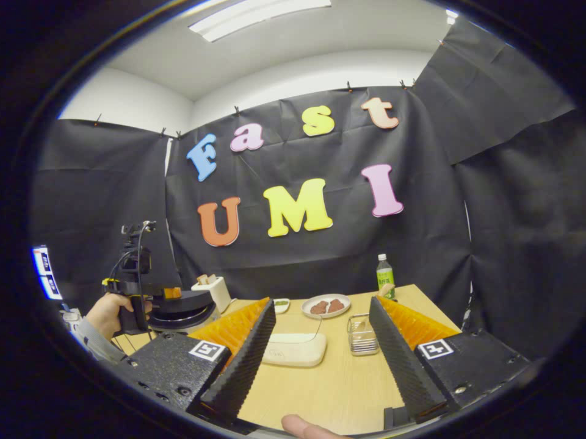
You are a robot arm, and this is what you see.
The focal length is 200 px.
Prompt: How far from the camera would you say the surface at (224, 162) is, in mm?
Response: roughly 1169 millimetres

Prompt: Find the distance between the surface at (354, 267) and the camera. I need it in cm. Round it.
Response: roughly 91 centimetres

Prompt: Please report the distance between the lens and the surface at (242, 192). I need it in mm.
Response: roughly 1115 millimetres

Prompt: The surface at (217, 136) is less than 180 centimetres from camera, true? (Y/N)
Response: Y

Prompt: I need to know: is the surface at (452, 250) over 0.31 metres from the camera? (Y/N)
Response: Y

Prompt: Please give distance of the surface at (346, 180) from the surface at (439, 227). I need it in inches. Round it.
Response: roughly 22 inches

